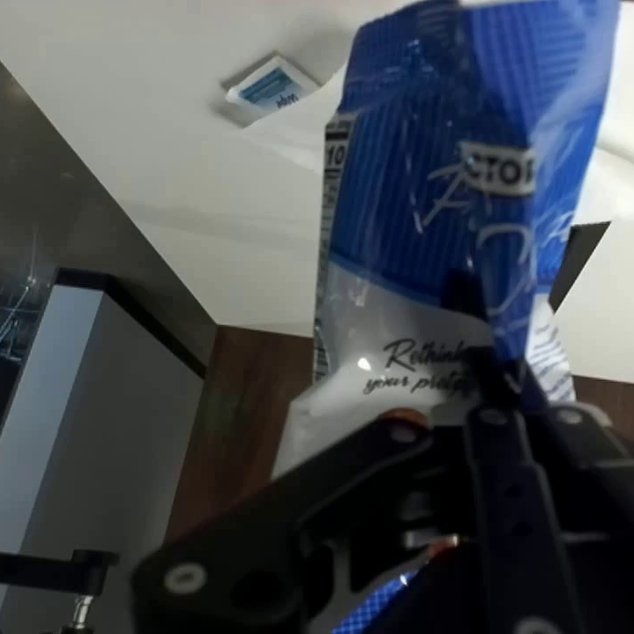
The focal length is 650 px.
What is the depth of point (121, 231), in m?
2.750
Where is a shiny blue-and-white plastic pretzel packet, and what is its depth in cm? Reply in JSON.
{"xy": [462, 129], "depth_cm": 13.0}
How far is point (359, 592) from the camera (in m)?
0.111
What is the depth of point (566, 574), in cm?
7.7
